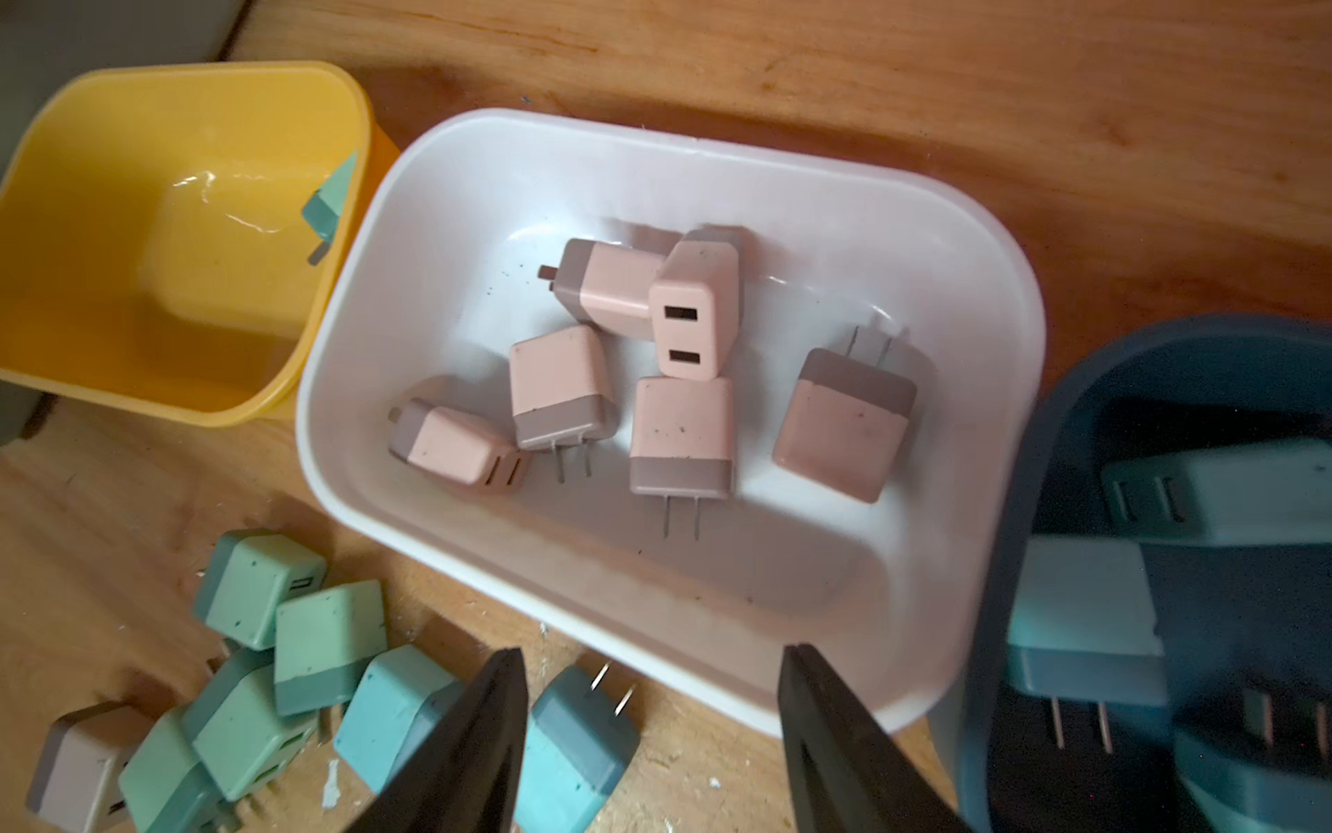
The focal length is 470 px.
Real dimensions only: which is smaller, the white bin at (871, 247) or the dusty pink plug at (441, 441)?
The dusty pink plug
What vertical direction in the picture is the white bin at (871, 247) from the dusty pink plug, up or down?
Up
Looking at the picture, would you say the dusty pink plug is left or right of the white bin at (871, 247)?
Left
